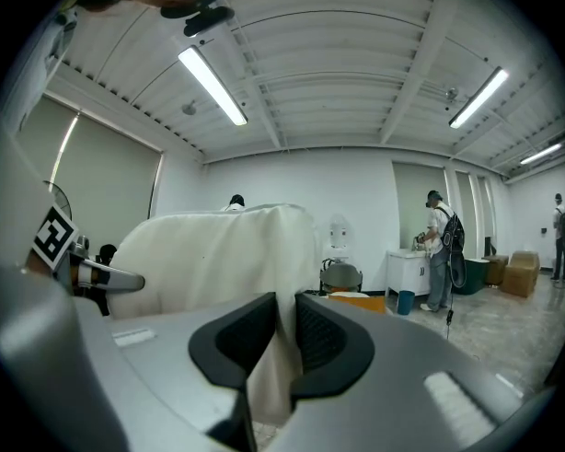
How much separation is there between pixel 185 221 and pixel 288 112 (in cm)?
230.2

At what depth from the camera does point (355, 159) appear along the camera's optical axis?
2186 millimetres

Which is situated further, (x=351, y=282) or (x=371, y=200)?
(x=371, y=200)

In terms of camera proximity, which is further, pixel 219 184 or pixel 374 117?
pixel 219 184

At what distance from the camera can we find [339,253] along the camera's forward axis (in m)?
1.992

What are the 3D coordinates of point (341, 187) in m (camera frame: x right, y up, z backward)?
(1.016, 0.667, -2.221)

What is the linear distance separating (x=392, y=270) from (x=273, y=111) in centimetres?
304.1

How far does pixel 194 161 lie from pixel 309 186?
254.3 centimetres

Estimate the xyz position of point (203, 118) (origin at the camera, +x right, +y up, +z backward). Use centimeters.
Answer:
(-128.7, 173.5, -175.1)

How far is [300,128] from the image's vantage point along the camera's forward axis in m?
2.078

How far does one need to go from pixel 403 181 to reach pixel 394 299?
207.2 cm

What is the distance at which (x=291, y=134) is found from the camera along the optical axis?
7.393ft

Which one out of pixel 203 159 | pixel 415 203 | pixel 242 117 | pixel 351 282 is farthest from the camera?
pixel 203 159

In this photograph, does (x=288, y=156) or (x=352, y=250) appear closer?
(x=352, y=250)

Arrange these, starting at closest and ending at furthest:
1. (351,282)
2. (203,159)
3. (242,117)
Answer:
1. (351,282)
2. (242,117)
3. (203,159)

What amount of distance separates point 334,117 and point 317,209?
152.1cm

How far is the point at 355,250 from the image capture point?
2096mm

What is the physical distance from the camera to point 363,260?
2054 mm

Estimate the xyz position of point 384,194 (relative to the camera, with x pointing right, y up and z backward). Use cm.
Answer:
(174.8, 54.3, -203.2)

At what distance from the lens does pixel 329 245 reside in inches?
85.20

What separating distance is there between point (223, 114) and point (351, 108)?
192.5 cm

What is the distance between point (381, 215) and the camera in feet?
6.646

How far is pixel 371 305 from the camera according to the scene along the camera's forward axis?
1010mm
